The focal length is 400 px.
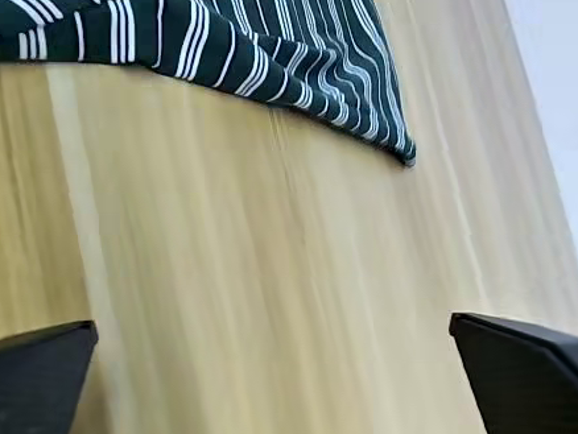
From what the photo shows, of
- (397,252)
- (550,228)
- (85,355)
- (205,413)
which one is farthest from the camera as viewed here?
(550,228)

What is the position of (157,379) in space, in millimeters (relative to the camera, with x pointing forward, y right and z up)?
(145, -50, -62)

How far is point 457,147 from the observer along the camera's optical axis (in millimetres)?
402

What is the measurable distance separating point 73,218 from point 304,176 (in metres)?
0.132

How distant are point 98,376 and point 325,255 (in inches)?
5.43

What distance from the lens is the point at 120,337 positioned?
0.460ft

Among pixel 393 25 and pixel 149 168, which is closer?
pixel 149 168

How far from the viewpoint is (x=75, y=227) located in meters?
0.145

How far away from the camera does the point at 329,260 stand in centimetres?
23.4

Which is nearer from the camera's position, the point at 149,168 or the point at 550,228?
the point at 149,168

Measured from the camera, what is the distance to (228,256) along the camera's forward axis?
18.8 centimetres

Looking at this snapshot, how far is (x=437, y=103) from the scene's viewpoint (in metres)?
0.400

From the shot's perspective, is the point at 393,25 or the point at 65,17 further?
the point at 393,25

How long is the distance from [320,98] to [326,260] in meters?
0.100

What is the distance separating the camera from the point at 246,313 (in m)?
0.184

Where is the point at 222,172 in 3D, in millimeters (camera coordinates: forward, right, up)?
(201, -32, 21)

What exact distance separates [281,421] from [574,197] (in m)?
0.590

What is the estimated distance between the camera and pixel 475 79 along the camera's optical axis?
48.9cm

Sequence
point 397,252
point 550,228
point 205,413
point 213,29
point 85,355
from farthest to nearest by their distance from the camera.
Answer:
point 550,228, point 397,252, point 213,29, point 205,413, point 85,355

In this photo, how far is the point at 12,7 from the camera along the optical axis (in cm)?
14.6

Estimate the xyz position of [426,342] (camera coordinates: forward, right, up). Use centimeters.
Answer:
(27.1, 9.7, -8.7)

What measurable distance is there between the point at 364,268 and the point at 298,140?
8.8 cm

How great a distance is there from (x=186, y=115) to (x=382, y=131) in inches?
6.21
